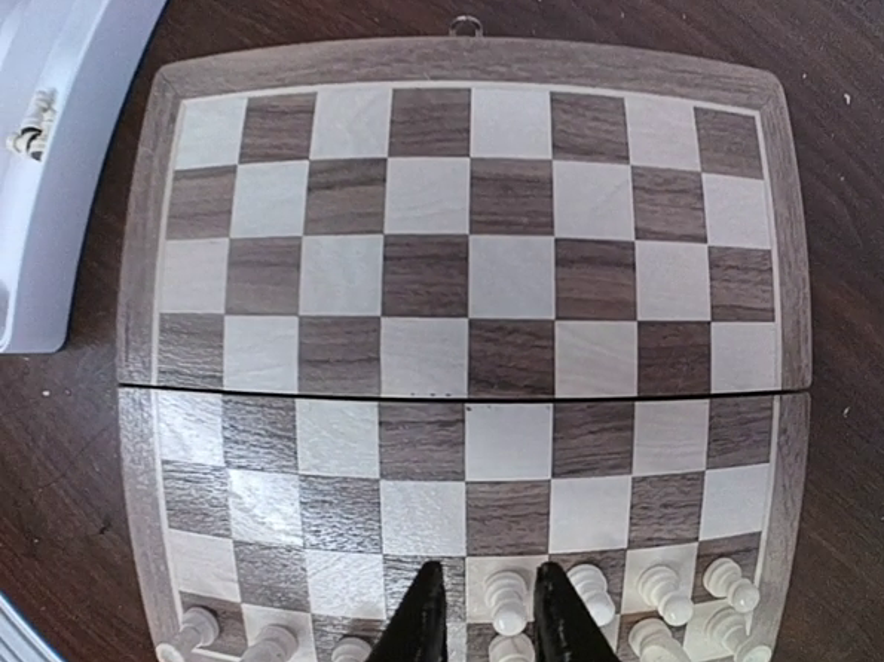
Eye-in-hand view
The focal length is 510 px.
> Operator question: how far should I jog the arm left/right and up/down to center on the cream-white pawn near (x=724, y=628), in metres?
right by 0.098, down by 0.096
> To point directly at the white pawn near (x=724, y=581), which way does the arm need to shift in the wrist camera view, upward or downward?
down
> What left-right shift would put the TCP in line with the white pawn near (x=724, y=581), in metres?
right by 0.093
> How far should I advance the hand so its fingertips are level with the cream-white pawn near (x=724, y=628), in metres? Just the number.
0.037
> What is the depth gap between the gripper fingertips and the white pawn near (x=724, y=581), along the approach direction only, in metres? Just the number.
0.047
